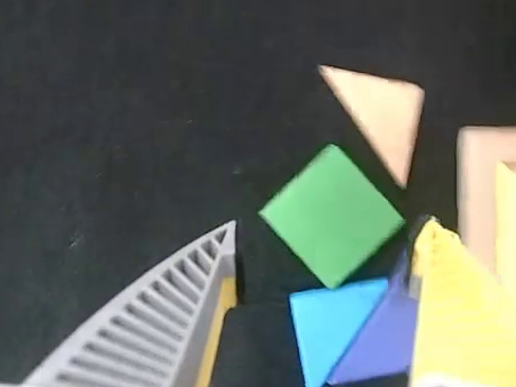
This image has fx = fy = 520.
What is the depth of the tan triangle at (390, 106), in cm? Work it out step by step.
Real size ≈ 2.5 cm
Edge pixels: (359, 128), (418, 87)
Size in pixels = √((418 - 359)² + (128 - 87)²) = 72 px
Depth = focal length · real size / size in pixels = 520 · 2.5 / 72 = 18.1 cm
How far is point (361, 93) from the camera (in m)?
0.18
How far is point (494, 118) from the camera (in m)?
0.18
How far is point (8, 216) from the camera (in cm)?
18.2
